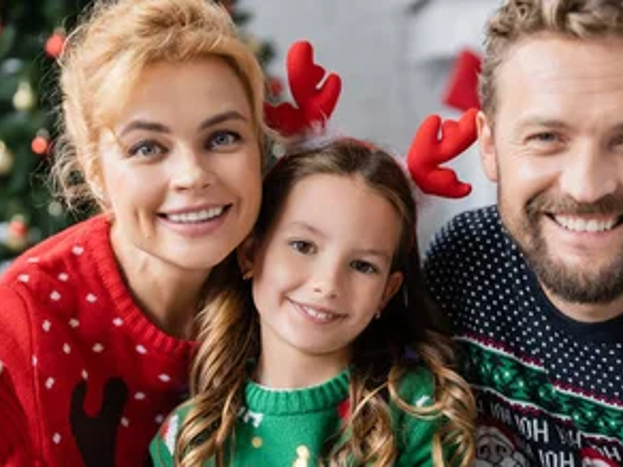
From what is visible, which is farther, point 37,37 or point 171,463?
point 37,37

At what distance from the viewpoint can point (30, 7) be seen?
2.66 metres

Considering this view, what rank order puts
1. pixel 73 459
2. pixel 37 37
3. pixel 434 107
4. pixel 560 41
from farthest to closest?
pixel 434 107 → pixel 37 37 → pixel 73 459 → pixel 560 41

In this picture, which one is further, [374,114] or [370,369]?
[374,114]

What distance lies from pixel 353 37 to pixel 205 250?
8.53 ft

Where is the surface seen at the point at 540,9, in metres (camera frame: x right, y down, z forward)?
(0.28, -0.27, 1.33)

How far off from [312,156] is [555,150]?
328 mm

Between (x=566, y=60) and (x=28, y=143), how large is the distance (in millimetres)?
1634

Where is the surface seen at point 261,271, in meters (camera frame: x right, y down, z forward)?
(-0.07, 0.05, 1.48)

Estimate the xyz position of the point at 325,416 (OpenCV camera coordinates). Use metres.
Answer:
(0.02, 0.24, 1.44)

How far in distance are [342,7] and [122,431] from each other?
102 inches

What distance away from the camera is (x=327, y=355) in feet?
4.88

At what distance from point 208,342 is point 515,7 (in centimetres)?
61

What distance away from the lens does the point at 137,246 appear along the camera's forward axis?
59.6 inches

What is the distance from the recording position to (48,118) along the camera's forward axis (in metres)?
2.57

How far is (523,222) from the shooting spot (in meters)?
1.37

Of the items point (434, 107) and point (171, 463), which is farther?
point (434, 107)

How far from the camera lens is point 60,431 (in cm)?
153

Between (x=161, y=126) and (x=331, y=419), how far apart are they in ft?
1.44

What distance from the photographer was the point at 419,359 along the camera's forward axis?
149cm

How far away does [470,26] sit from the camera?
11.8 feet

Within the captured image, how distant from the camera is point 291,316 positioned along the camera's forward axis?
143 cm

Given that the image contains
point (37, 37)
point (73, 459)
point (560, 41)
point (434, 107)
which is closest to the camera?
point (560, 41)
